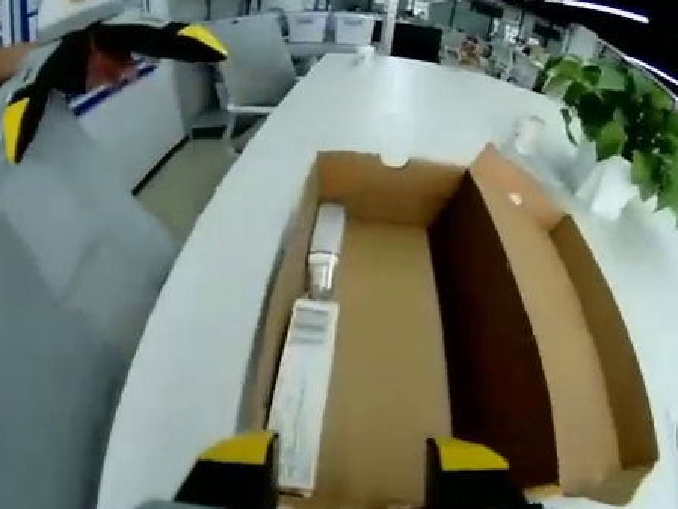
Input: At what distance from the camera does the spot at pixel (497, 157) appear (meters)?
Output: 0.293 meters from the camera.
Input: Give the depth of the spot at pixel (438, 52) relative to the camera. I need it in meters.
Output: Around 2.182 meters.
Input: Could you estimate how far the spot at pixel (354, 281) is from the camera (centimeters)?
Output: Around 29.7 centimeters.
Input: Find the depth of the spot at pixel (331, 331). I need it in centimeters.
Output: Depth: 18.9 centimeters.
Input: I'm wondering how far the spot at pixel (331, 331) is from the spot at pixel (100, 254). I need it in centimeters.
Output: Approximately 22.0 centimeters.
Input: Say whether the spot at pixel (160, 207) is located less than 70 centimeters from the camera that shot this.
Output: No
